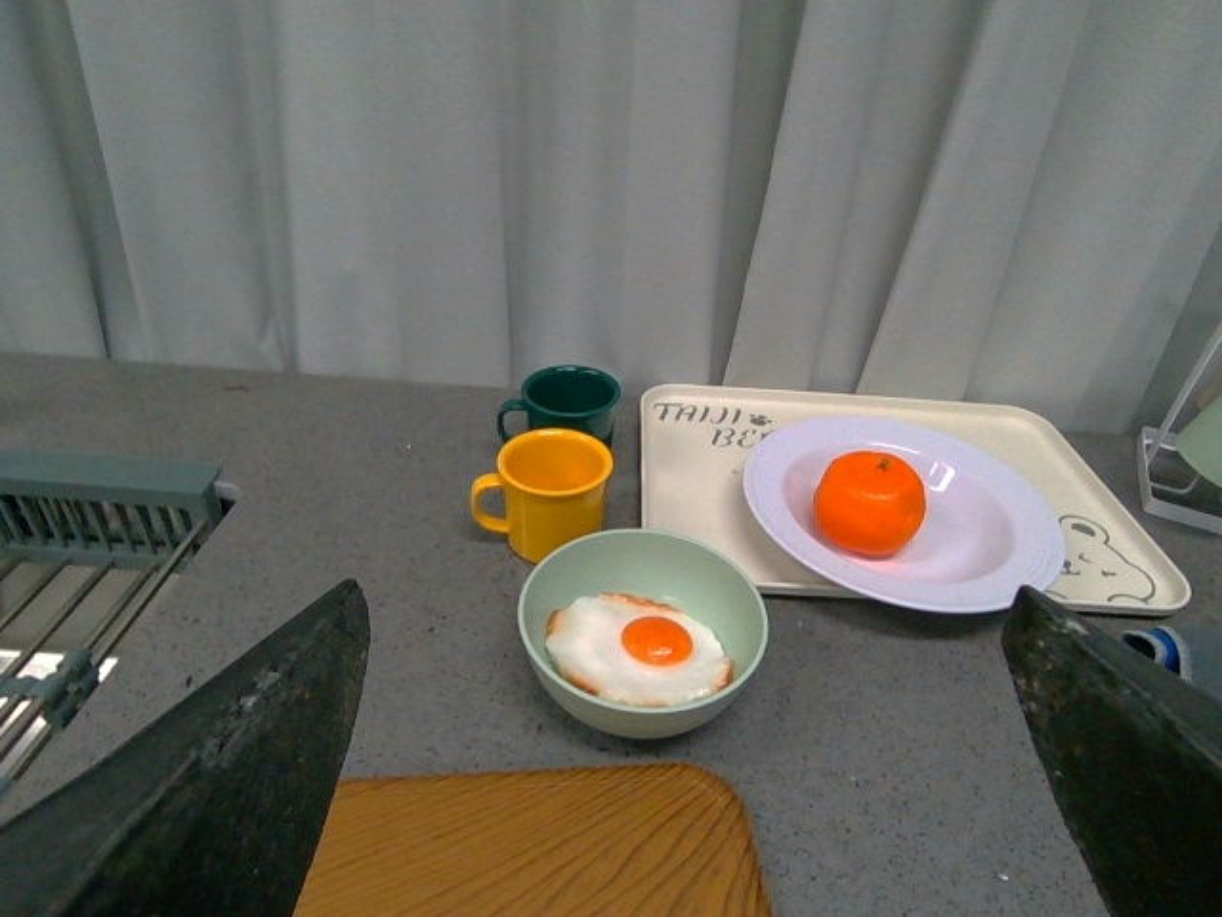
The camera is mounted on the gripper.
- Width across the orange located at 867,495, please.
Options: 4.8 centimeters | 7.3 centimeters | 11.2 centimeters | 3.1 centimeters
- 7.3 centimeters
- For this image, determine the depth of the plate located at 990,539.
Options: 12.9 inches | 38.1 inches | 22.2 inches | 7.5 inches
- 22.2 inches
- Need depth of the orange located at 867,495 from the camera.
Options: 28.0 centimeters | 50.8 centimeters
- 50.8 centimeters
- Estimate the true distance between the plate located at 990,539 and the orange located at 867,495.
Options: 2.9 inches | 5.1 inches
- 5.1 inches
